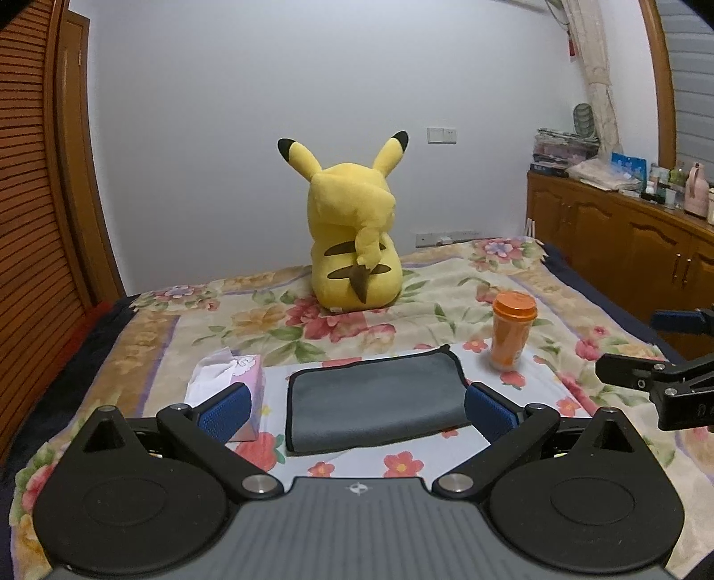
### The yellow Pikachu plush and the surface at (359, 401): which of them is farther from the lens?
yellow Pikachu plush

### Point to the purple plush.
no purple plush in view

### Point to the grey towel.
(375, 397)

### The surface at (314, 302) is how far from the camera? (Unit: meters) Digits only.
0.885

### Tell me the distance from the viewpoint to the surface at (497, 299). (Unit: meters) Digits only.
0.527

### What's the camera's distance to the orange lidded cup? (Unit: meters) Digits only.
0.515

